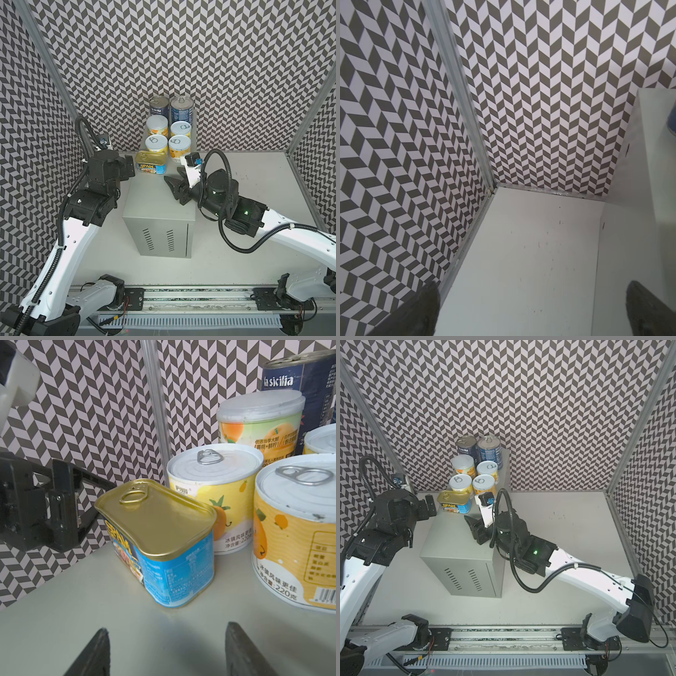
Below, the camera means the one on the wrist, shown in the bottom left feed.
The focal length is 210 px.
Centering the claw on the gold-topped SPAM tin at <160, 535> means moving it 0.1 cm right and 2.3 cm up.
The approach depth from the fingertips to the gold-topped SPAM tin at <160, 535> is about 5.2 cm.
